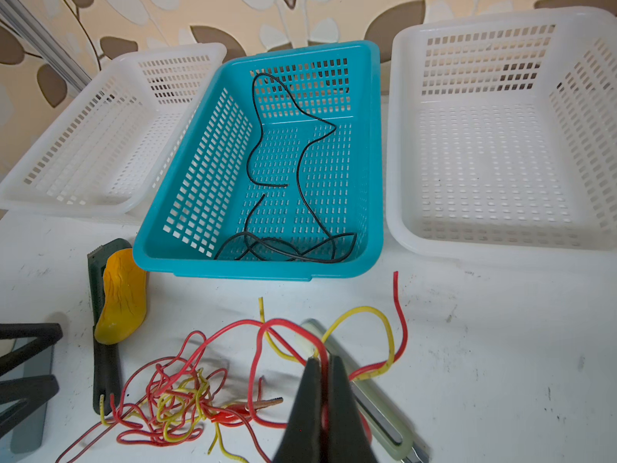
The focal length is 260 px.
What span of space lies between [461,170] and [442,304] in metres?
0.18

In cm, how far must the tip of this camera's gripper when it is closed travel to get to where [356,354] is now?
21.0

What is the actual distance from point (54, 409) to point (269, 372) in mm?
270

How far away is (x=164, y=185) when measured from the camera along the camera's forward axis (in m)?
0.32

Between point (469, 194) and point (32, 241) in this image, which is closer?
point (469, 194)

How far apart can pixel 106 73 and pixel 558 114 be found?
30.31 inches

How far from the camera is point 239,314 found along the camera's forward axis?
0.34 meters

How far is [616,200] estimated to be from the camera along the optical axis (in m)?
0.25

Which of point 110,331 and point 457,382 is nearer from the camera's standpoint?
point 457,382

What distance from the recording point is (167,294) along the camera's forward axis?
0.38m

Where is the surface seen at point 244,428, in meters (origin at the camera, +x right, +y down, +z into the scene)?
(-0.065, 0.192, 0.279)

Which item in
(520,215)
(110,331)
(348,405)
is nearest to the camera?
(348,405)

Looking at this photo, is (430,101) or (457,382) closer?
(457,382)

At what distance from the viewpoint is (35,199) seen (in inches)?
16.57

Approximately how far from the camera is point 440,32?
35.7cm

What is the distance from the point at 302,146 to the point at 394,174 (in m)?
0.23

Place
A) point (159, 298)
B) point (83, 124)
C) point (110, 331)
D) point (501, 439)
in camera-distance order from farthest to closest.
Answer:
point (83, 124) > point (159, 298) > point (110, 331) > point (501, 439)

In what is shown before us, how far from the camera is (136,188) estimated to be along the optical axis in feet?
1.62

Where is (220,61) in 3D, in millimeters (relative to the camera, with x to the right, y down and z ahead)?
(-148, -273, 445)

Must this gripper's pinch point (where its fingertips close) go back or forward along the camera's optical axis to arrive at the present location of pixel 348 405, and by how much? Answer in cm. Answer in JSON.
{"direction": "back", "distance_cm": 2.5}

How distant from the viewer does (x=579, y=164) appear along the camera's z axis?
0.30 m

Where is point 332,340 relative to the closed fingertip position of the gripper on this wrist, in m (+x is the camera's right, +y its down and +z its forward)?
(0.024, 0.067, 0.200)

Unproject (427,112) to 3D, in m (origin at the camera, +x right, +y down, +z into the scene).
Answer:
(0.200, -0.187, 0.417)

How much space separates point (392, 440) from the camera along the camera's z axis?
0.24m

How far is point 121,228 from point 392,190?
450 millimetres

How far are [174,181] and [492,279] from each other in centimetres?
39.3

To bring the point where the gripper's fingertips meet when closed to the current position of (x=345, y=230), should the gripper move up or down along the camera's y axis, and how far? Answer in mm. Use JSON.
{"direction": "up", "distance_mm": 50}
